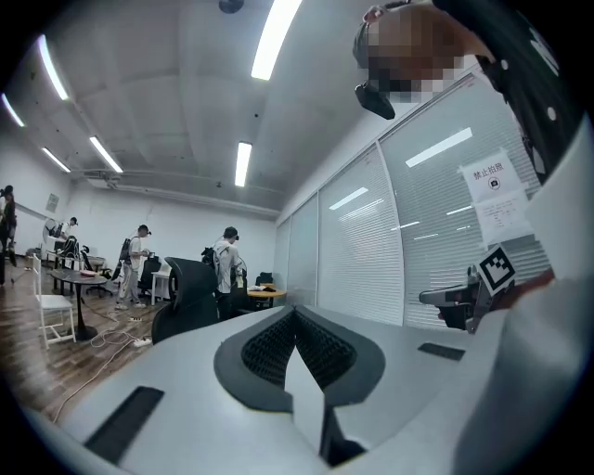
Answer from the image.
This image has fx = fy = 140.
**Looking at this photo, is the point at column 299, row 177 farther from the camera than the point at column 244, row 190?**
no

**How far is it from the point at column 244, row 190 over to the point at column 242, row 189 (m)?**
0.06

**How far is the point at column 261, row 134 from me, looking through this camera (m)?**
2.34

